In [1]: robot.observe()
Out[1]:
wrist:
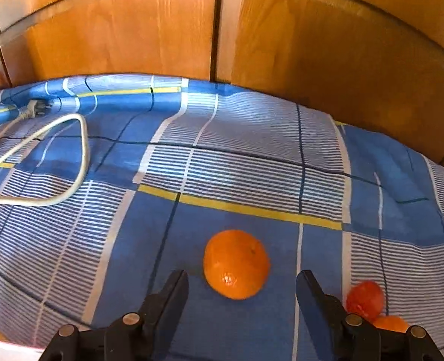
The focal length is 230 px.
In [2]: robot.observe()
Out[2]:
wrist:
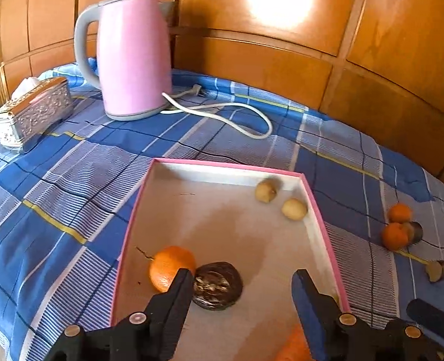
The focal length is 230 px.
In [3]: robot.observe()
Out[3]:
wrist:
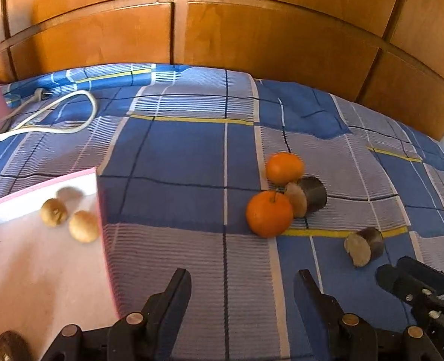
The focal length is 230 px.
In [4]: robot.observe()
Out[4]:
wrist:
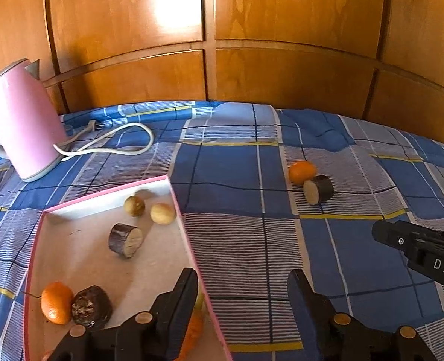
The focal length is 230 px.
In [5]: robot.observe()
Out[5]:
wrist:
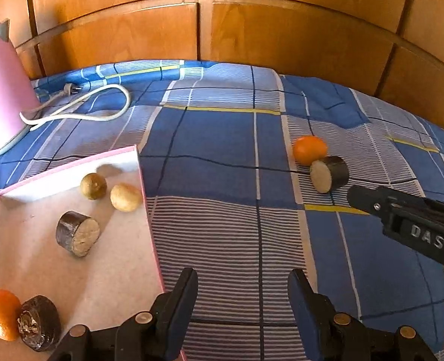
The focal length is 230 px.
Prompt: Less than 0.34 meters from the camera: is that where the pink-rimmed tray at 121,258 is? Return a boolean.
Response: True

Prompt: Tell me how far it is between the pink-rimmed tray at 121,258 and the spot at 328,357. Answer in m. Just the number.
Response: 0.156

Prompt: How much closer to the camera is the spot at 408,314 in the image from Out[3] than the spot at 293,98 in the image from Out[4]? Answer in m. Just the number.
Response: 0.349

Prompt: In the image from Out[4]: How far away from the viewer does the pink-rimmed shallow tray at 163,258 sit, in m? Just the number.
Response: 0.221

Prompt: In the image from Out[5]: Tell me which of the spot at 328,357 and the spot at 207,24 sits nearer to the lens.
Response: spot at 328,357

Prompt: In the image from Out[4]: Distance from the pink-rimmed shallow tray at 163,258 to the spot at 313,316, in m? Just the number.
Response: 0.180

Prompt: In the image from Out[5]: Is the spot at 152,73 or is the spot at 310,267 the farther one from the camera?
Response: spot at 152,73

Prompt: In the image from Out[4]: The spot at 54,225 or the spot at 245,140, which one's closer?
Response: spot at 54,225

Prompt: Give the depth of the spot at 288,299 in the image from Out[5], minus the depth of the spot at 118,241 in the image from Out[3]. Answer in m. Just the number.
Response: -0.027

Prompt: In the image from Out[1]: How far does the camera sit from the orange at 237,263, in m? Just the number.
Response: 0.116

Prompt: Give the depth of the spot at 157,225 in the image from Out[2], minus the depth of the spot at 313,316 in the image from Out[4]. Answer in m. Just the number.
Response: 0.157

